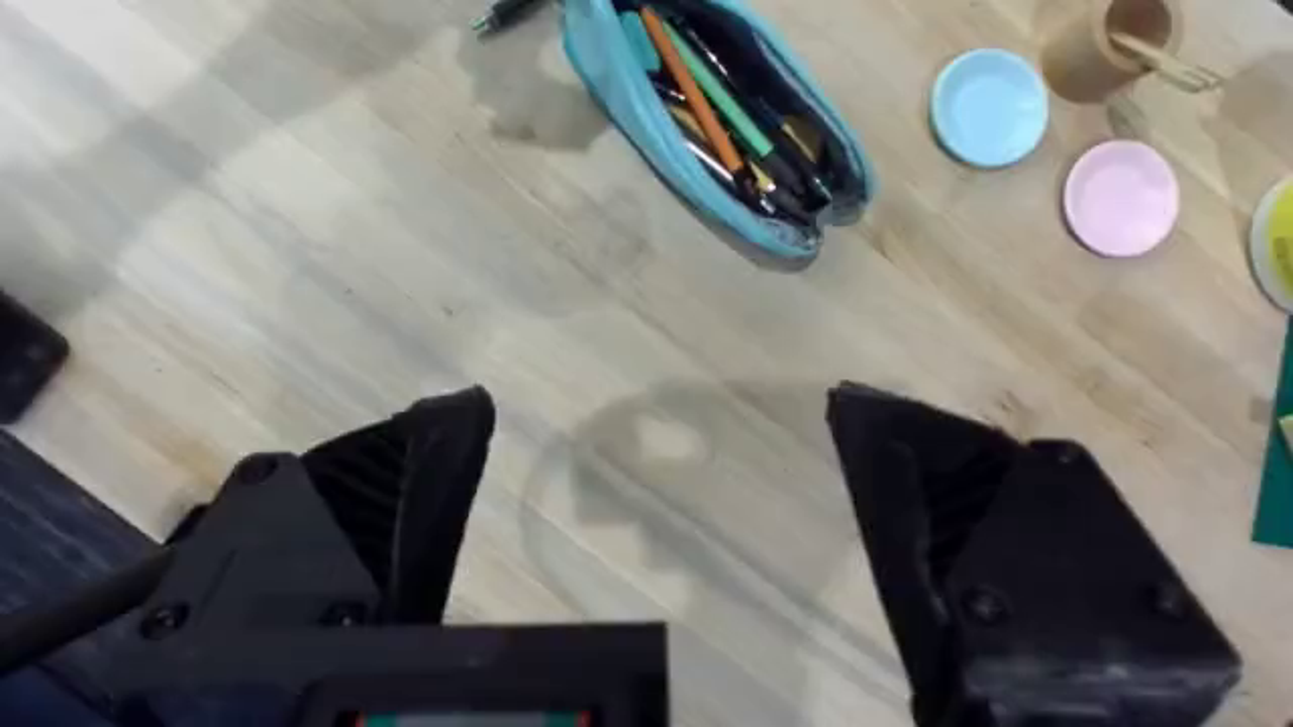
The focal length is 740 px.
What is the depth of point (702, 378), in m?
0.503
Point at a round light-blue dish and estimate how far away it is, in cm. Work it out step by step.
Pixel: (990, 108)
Endpoints: (989, 49), (989, 166)
Size in pixels = 166 - 49 = 117 px
Actual size: about 7.9 cm
Distance = focal length * actual size / size in pixels = 740 * 7.9 / 117 = 50.0 cm
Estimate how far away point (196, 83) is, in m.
0.490
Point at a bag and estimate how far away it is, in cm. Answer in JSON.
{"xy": [609, 41], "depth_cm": 43.6}
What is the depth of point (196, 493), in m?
0.490
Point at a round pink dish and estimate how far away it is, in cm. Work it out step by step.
Pixel: (1120, 188)
Endpoints: (1063, 197), (1178, 197)
Size in pixels = 1178 - 1063 = 115 px
Actual size: about 7.9 cm
Distance = focal length * actual size / size in pixels = 740 * 7.9 / 115 = 50.8 cm
